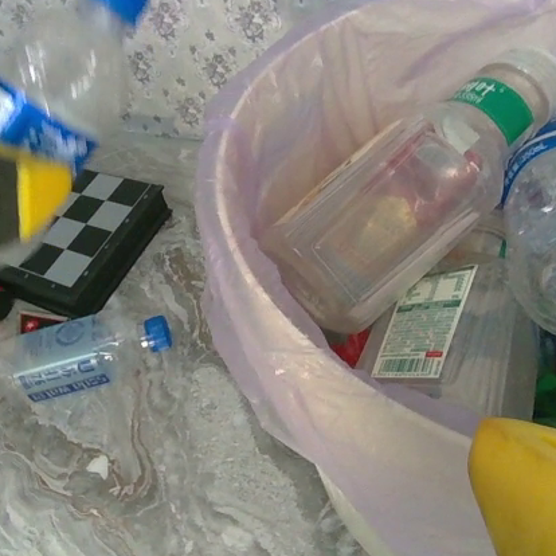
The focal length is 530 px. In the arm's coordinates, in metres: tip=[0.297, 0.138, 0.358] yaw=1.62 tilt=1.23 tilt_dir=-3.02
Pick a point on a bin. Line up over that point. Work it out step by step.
Bin: pixel (239, 288)
Spot straight below the gripper: below the picture
Offset right in the picture ≈ 0.001 m
Offset up in the picture ≈ 0.072 m
Picture right, in the arm's axes = (cos(yaw), sin(yaw)) = (cos(1.62), sin(1.62)) = (-0.049, 0.999)
Picture up, in the arm's axes = (-sin(yaw), cos(yaw)) = (-0.999, -0.049)
Move = offset right × picture right + offset up × picture up = 0.001 × (-0.049, 0.999) + 0.072 × (-0.999, -0.049) = (-0.072, -0.003) m
New position = tip + move = (0.297, 0.138) + (-0.072, -0.003) = (0.225, 0.135) m
Length of the move = √((-0.072)² + (-0.003)²) = 0.072 m
Lined up before the move (within 0.02 m)? 0.072 ≥ 0.02, so no
